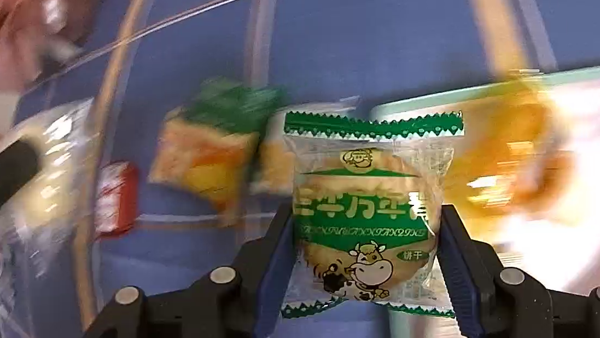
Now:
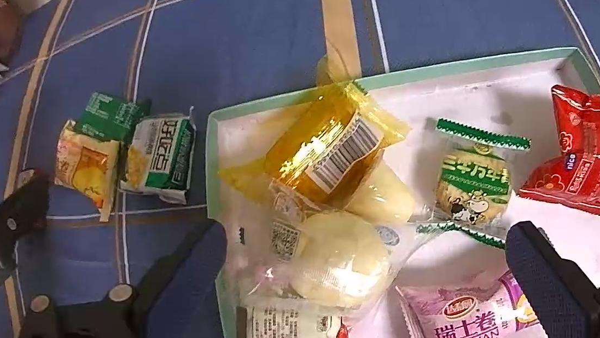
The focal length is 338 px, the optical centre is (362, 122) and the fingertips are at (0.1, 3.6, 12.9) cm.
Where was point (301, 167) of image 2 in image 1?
[512, 170]
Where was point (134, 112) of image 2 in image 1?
[266, 101]
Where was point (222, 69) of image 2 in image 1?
[372, 57]
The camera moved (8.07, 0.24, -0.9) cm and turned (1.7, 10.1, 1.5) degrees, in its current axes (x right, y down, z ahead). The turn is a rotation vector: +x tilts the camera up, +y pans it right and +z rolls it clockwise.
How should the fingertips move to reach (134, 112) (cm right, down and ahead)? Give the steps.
Same point in image 1: (266, 101)
Lens distortion: too large to triangulate
Estimated depth ≈ 23.4 cm
Right of the camera ≈ -19.0 cm
Down from the camera ≈ -0.8 cm
From the fingertips = (right, down, depth) - fingertips = (-19.0, -0.8, 23.4) - (0.1, 3.6, 12.9) = (-19.1, -4.4, 10.5) cm
Between the fingers? no
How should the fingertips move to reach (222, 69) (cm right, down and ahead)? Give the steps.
Same point in image 1: (372, 57)
Lens distortion: too large to triangulate
Estimated depth ≈ 26.7 cm
Right of the camera ≈ -12.0 cm
Down from the camera ≈ -4.5 cm
From the fingertips = (right, down, depth) - fingertips = (-12.0, -4.5, 26.7) - (0.1, 3.6, 12.9) = (-12.1, -8.1, 13.8) cm
Between the fingers? no
